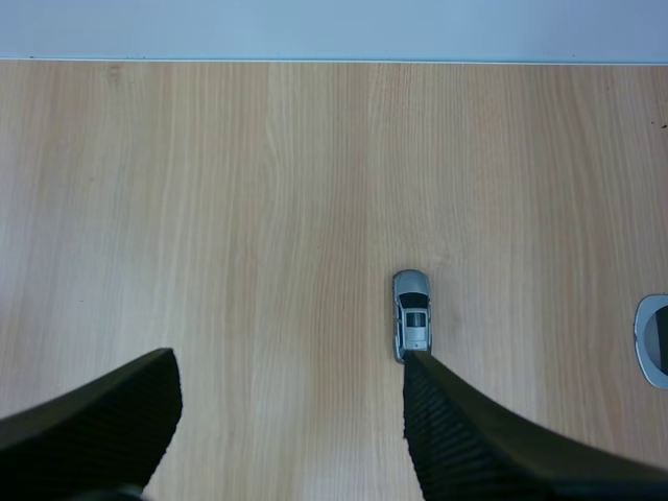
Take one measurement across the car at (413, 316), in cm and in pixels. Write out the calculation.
Physical size ≈ 2.4 cm
Edges: (395, 316), (430, 316)
Apparent size = 430 - 395 = 35 px
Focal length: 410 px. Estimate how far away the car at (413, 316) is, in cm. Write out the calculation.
Distance from the camera = focal length * physical size / apparent size = 410 * 2.4 / 35 = 28.1 cm
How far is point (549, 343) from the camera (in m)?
0.296
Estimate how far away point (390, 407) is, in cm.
29.3
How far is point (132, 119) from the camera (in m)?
0.329
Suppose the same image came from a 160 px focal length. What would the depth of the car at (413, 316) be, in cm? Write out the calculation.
Distance from the camera = focal length * physical size / apparent size = 160 * 2.4 / 35 = 11.0 cm
